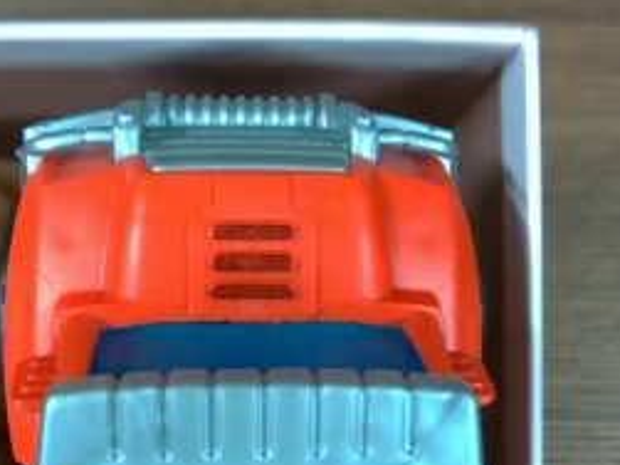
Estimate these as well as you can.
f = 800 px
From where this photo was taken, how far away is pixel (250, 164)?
9.0 centimeters

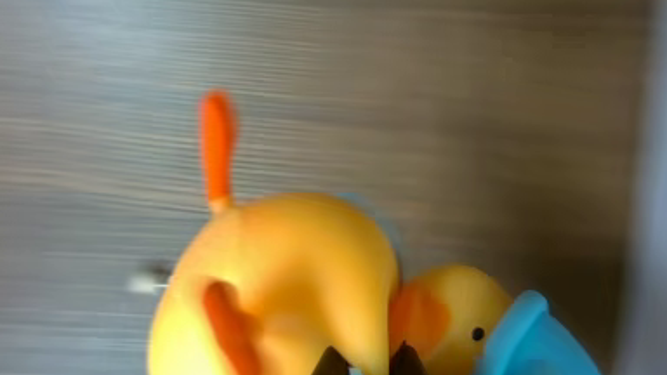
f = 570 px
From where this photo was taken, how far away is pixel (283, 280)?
10.1 centimeters

